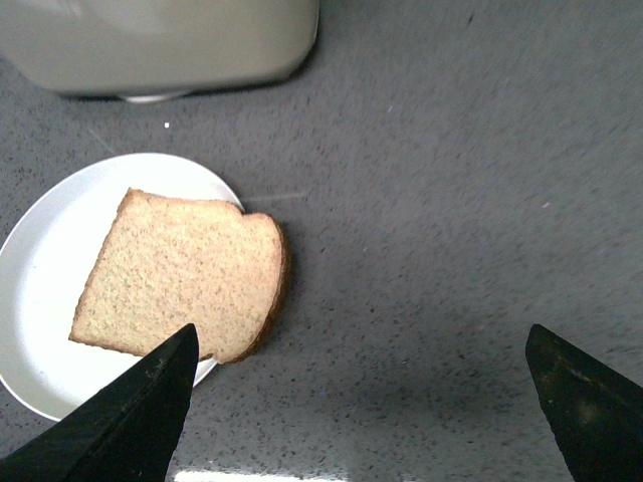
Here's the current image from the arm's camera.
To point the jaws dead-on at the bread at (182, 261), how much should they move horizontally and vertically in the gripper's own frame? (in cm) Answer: 9.7 centimeters left and 6.5 centimeters down
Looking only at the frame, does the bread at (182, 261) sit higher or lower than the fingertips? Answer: Higher
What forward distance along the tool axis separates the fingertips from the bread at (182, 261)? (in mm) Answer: Approx. 138 millimeters
